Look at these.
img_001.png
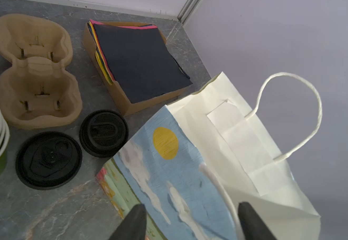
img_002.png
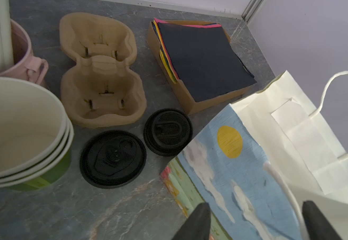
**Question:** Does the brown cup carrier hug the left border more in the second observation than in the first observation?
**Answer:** no

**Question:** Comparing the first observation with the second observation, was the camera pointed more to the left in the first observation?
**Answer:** no

